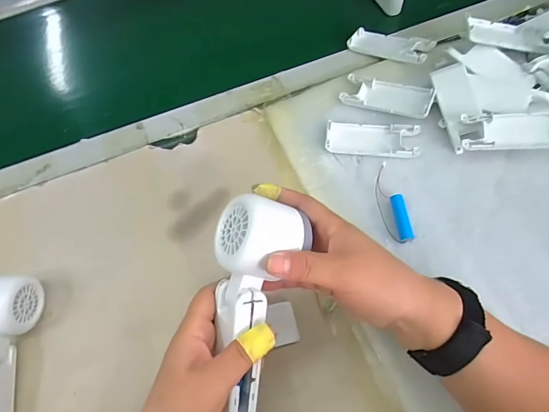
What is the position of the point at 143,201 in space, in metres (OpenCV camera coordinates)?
(-0.153, -0.006, 0.450)

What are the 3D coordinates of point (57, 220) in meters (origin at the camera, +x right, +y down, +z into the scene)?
(-0.253, 0.017, 0.448)

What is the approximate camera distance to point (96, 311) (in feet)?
1.326

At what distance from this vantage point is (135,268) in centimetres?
41.7

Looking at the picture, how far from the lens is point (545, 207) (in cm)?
37.9

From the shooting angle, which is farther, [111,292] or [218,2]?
[218,2]

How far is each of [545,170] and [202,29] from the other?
56.5cm

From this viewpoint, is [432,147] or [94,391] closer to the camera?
[94,391]

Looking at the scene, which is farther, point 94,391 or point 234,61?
point 234,61

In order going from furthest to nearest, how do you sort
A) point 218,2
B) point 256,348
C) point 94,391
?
1. point 218,2
2. point 94,391
3. point 256,348

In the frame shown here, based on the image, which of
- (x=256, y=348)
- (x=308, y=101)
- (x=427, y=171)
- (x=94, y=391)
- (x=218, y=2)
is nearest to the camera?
(x=256, y=348)

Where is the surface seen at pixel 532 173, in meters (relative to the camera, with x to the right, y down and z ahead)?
(0.265, -0.034, 0.396)

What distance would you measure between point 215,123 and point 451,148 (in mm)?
280

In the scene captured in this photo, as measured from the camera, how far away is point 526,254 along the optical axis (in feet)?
1.237

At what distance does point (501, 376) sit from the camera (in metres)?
0.298

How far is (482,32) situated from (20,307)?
0.561m

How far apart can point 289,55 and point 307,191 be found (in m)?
0.352

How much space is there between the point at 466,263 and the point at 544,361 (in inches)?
4.38

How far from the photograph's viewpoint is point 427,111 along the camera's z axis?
0.428 metres

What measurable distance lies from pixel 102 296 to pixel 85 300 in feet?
0.065

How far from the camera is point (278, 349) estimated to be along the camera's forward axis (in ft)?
1.217

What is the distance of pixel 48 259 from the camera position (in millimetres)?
429

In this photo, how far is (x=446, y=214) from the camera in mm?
408
